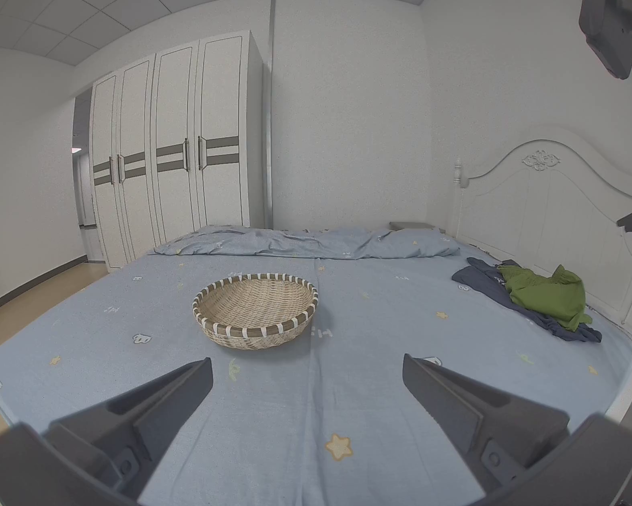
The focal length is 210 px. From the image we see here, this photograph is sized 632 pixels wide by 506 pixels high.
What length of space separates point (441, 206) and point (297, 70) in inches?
71.07

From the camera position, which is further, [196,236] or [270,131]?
[270,131]

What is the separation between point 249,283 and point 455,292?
25.88 inches

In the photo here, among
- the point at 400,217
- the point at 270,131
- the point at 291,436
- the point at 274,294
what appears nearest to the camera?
the point at 291,436

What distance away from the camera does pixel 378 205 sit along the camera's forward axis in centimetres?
194.0

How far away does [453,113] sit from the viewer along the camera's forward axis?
1304 millimetres

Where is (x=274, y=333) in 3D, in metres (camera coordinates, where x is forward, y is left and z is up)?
(0.327, 0.068, -0.133)

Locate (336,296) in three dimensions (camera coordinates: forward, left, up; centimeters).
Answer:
(59.7, -6.0, -12.6)

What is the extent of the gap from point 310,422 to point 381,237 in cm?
94.6

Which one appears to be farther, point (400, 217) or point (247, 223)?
point (400, 217)

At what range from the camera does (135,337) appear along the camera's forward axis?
0.364 meters

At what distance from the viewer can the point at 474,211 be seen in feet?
3.919

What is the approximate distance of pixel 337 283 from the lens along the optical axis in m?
0.688

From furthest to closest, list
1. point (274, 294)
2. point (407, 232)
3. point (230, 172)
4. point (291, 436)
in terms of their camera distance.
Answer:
point (230, 172)
point (407, 232)
point (274, 294)
point (291, 436)

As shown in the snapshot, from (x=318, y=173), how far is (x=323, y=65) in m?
1.060

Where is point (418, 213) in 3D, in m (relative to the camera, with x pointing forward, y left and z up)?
(1.976, -1.032, 0.396)

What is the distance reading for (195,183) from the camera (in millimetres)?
1331

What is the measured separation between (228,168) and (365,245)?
1.057 metres

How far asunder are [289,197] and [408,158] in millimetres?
1197

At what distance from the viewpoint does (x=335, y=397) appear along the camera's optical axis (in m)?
0.285

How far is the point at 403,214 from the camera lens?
1.970m

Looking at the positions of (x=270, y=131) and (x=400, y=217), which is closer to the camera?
(x=270, y=131)

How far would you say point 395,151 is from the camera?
1.803 meters
